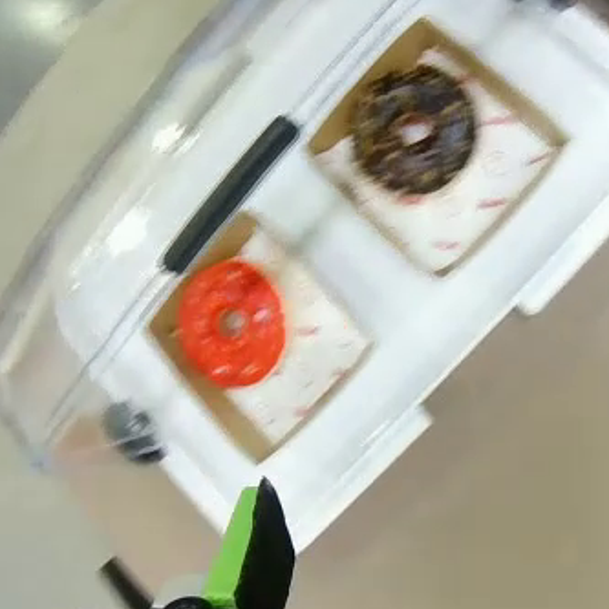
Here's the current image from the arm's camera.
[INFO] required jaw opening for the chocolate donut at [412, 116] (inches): 3.4
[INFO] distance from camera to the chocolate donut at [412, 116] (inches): 18.1
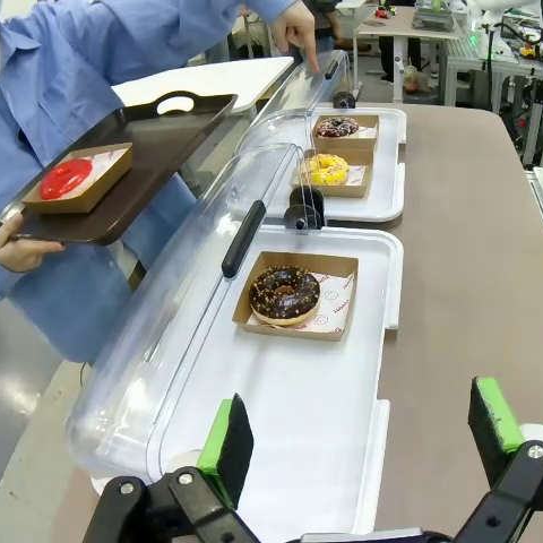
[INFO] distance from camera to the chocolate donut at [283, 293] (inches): 21.3
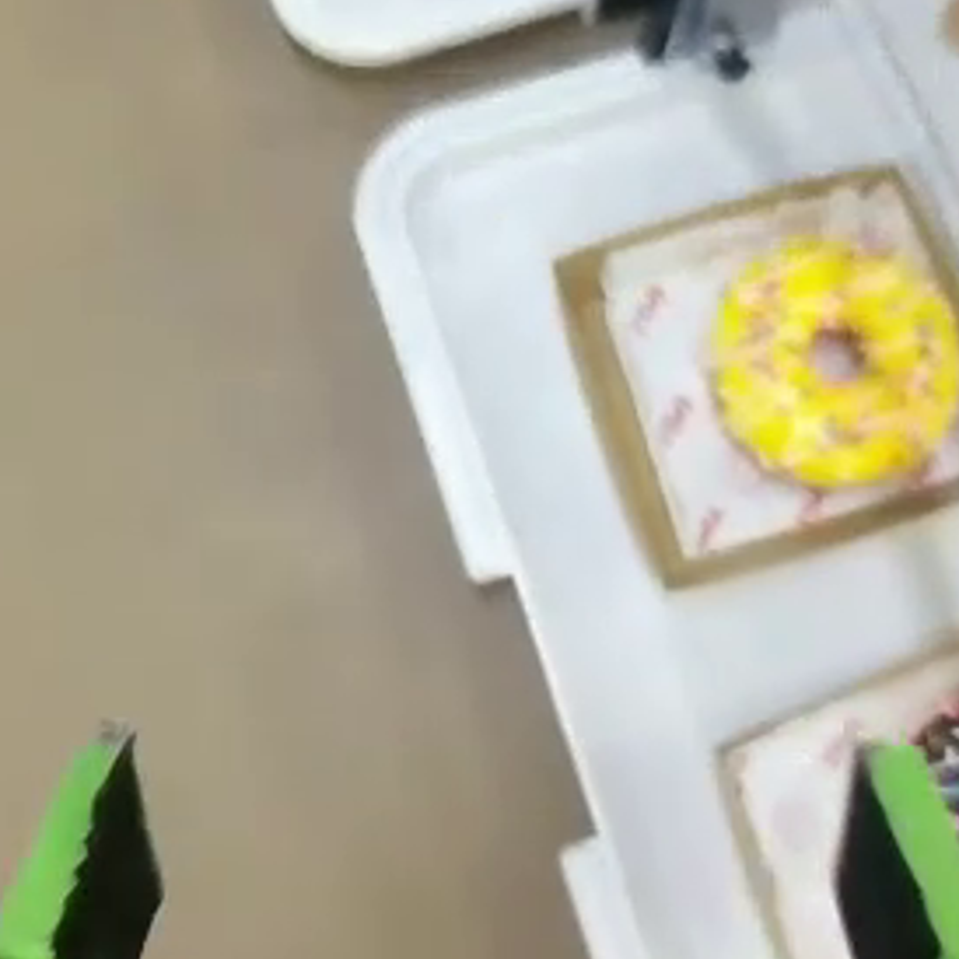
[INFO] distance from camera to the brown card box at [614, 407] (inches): 18.4
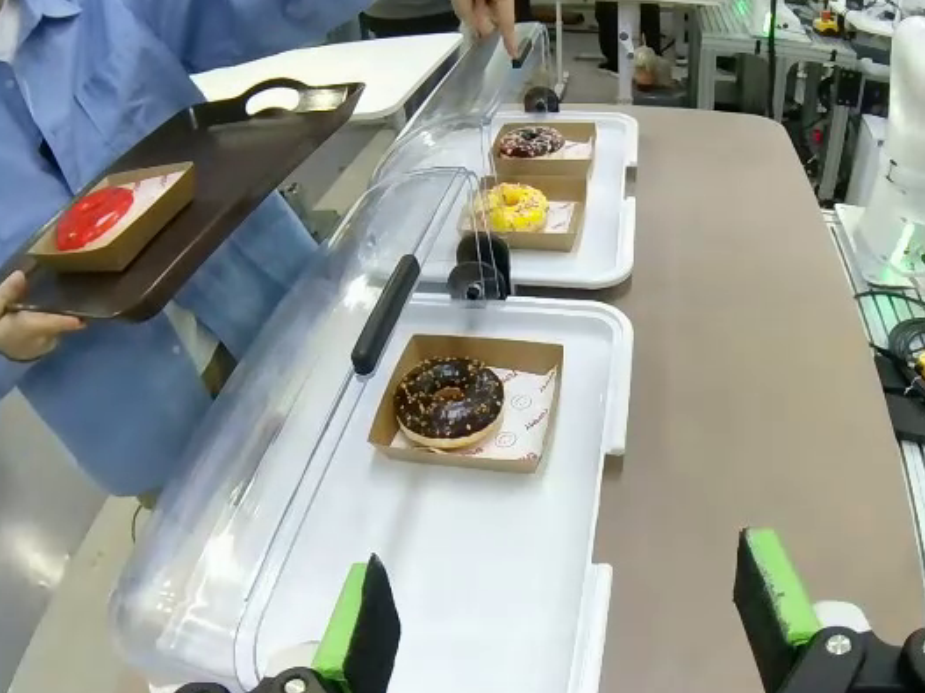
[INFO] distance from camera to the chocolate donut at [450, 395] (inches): 21.4
